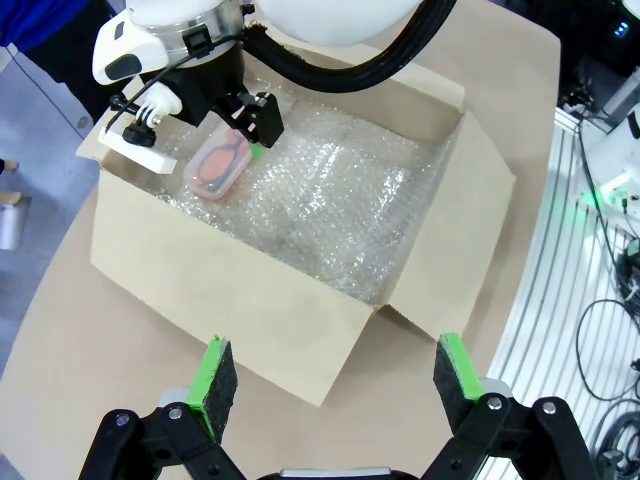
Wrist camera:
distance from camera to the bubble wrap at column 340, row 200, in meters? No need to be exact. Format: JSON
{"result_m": 0.44}
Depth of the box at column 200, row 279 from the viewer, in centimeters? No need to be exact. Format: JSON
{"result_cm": 36}
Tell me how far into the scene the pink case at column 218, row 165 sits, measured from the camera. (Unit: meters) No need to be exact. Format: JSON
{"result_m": 0.44}
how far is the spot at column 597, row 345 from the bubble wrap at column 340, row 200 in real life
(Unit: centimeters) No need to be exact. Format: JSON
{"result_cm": 57}
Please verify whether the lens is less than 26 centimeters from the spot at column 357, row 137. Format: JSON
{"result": false}
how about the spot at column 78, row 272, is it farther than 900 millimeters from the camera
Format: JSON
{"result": false}
